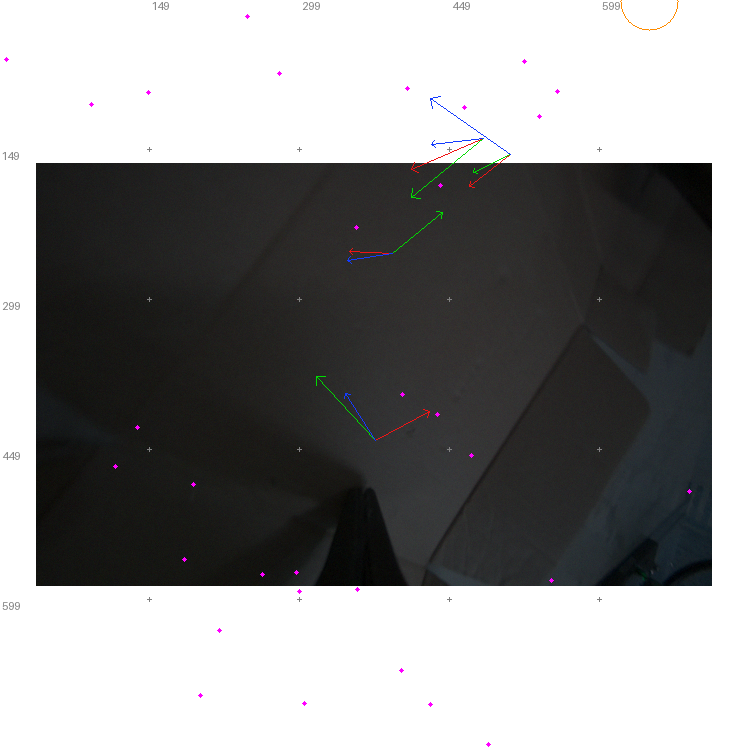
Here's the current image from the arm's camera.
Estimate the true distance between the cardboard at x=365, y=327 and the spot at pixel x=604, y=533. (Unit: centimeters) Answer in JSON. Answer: {"result_cm": 32.2}
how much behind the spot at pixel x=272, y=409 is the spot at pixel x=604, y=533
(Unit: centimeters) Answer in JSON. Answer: {"result_cm": 15.4}
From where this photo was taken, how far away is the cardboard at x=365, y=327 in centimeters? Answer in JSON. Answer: {"result_cm": 8.1}
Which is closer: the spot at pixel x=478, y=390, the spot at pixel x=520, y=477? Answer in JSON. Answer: {"result": "spot at pixel x=478, y=390"}
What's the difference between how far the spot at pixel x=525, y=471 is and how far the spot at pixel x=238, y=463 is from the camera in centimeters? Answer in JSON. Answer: {"result_cm": 7.7}
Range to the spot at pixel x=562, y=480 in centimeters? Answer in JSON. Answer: {"result_cm": 17.0}
